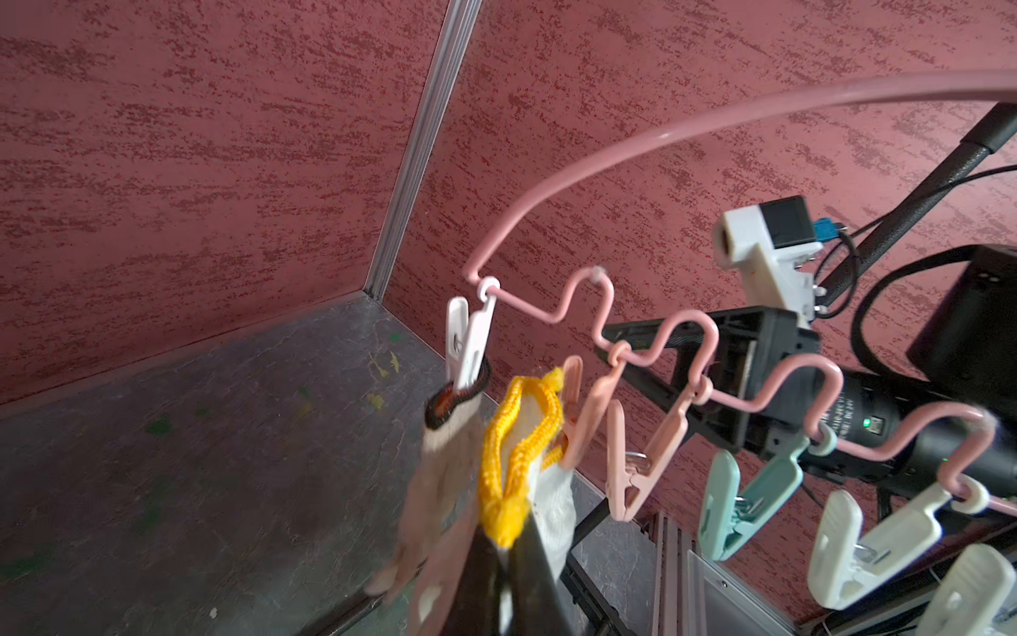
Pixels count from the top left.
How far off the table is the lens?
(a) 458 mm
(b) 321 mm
(a) 458 mm

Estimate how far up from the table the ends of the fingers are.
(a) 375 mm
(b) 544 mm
(a) 375 mm

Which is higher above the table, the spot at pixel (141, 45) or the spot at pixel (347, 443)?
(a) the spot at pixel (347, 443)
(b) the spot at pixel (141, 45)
(b) the spot at pixel (141, 45)

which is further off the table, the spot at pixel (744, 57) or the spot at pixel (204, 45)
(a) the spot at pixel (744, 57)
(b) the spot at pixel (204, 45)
(a) the spot at pixel (744, 57)

